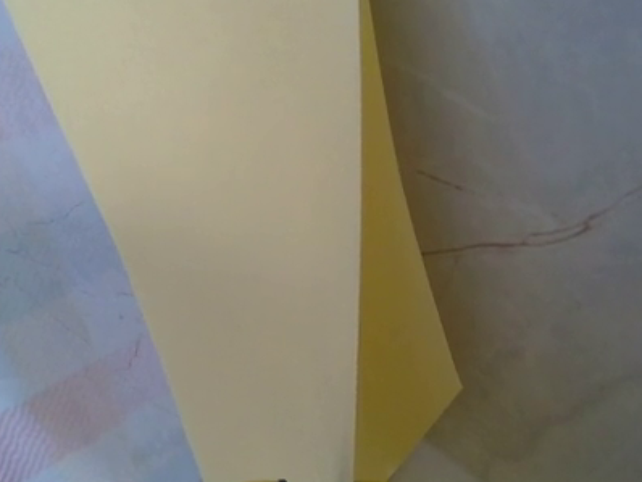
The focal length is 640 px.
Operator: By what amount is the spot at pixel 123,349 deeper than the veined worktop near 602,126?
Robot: 11.9 centimetres
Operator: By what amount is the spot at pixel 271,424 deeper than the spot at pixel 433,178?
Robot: 5.5 centimetres
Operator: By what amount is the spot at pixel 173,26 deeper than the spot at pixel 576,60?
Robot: 4.4 centimetres
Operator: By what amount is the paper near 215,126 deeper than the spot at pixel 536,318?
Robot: 3.1 centimetres
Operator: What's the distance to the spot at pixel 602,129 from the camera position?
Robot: 6.4 centimetres
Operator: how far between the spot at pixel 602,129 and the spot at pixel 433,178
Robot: 2.2 centimetres
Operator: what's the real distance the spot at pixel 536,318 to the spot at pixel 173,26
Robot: 7.4 centimetres
